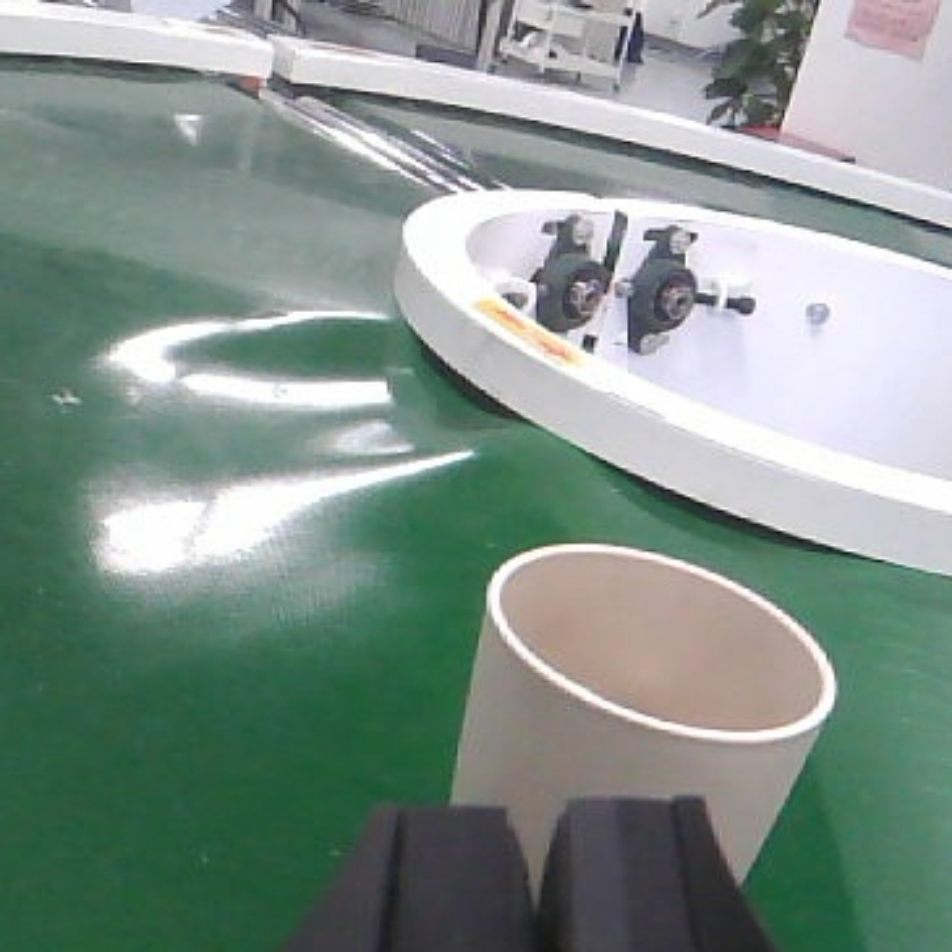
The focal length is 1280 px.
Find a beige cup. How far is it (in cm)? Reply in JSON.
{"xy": [631, 673], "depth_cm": 32.4}
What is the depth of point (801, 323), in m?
1.12
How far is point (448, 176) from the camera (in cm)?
116.2
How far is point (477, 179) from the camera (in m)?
1.19
